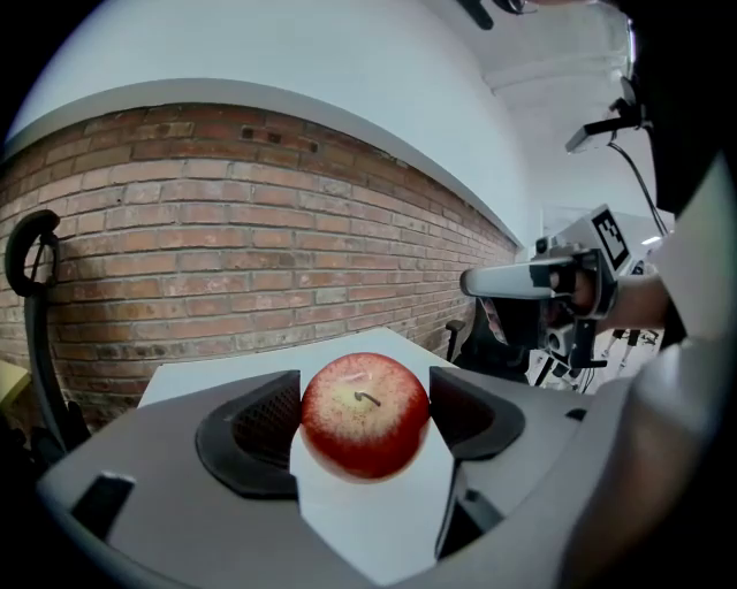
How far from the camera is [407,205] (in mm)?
666

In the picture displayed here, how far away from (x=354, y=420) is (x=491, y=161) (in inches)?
56.91

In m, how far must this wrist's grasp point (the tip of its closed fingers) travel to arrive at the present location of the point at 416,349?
0.49

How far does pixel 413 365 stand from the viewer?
47.1 cm

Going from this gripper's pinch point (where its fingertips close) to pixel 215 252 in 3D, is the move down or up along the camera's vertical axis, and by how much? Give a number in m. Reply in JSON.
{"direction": "up", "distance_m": 0.151}

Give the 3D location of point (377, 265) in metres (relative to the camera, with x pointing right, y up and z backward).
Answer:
(0.041, 0.101, -0.639)

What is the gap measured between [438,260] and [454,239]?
0.21m

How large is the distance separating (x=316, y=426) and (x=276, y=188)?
0.52m

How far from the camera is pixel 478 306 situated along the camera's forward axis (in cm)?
116.0

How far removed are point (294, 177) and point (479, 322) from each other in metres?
1.34

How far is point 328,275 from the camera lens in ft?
1.76

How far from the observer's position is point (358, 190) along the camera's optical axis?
20.86 inches

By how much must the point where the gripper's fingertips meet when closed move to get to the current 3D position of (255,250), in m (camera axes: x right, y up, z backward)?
(-0.296, 0.163, -0.289)

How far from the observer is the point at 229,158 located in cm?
29.9

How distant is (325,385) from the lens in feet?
0.31

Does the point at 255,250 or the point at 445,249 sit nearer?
the point at 255,250

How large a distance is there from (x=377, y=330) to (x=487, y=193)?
103.9cm

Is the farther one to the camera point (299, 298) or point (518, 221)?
point (518, 221)

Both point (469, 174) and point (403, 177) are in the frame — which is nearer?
point (403, 177)

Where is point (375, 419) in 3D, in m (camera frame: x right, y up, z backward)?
(0.005, -0.069, -0.082)

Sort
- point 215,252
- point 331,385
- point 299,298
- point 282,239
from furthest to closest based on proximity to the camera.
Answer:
point 299,298 → point 282,239 → point 215,252 → point 331,385

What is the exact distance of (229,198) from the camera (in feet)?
1.08

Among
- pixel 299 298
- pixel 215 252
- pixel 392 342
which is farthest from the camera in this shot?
pixel 392 342

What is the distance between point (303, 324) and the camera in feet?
1.71

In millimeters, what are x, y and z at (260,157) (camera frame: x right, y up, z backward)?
(-275, 354, -343)

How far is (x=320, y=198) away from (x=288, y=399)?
52.0 cm

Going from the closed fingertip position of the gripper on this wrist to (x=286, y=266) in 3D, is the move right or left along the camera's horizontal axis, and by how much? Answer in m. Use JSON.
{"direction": "left", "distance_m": 0.231}
